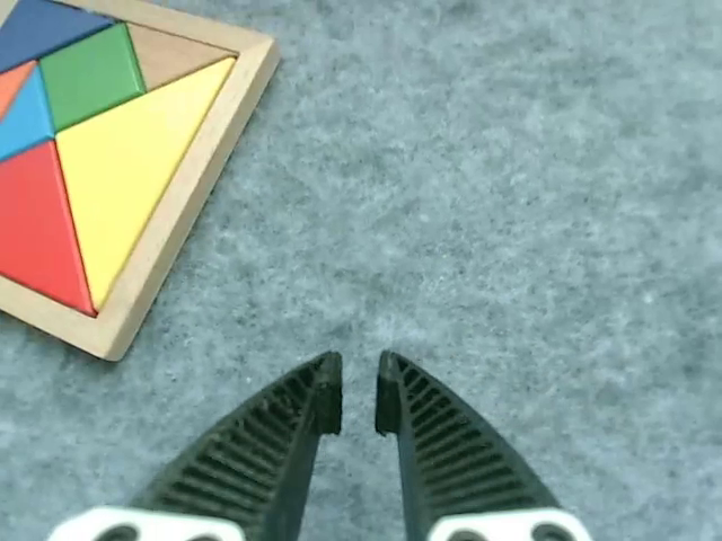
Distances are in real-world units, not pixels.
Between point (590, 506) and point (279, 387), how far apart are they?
8.7 cm

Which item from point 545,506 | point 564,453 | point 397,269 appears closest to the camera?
point 545,506

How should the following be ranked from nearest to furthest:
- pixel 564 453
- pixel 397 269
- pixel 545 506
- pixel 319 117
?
pixel 545 506, pixel 564 453, pixel 397 269, pixel 319 117

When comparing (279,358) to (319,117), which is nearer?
(279,358)

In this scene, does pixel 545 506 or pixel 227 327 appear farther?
pixel 227 327

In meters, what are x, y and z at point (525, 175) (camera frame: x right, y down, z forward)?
(0.047, -0.030, 0.158)

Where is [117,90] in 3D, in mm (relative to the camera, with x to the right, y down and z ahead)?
(-90, -63, 179)

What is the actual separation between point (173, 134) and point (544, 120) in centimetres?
12.2

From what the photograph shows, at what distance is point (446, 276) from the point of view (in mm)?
153

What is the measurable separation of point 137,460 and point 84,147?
0.105m

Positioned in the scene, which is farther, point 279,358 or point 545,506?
point 279,358

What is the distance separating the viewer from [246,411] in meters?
0.098

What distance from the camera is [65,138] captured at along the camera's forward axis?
6.92 inches

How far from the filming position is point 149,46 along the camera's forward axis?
183 millimetres

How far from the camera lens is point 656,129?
0.514ft

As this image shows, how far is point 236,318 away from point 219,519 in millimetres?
89

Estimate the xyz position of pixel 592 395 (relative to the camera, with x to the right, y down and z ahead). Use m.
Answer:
(0.059, 0.033, 0.138)

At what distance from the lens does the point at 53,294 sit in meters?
0.160

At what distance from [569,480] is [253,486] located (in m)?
0.089

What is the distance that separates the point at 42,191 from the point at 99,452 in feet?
0.290

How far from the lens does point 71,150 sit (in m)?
0.174

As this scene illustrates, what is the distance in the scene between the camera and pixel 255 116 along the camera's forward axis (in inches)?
7.09

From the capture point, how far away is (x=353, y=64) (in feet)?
0.590
